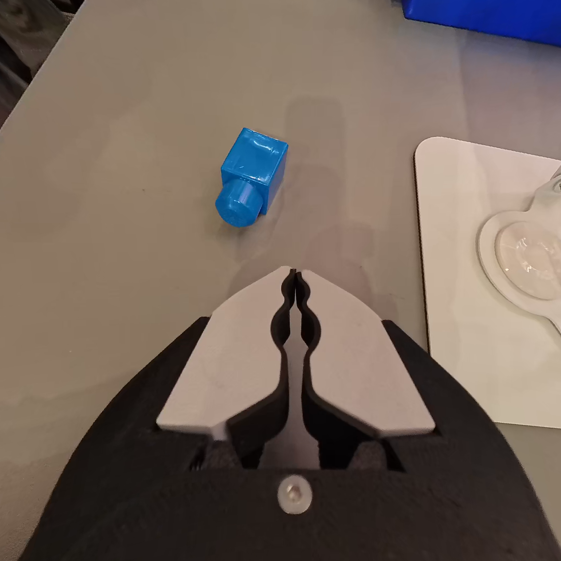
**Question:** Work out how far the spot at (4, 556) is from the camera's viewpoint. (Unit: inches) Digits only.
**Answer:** 5.1

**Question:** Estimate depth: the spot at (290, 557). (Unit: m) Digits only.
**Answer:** 0.042

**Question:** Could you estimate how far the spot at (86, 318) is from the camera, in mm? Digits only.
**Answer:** 171

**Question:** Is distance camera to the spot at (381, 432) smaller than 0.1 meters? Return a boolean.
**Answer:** True

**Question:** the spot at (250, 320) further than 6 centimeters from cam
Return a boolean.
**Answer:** True

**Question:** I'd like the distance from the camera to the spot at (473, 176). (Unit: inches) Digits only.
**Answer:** 9.5

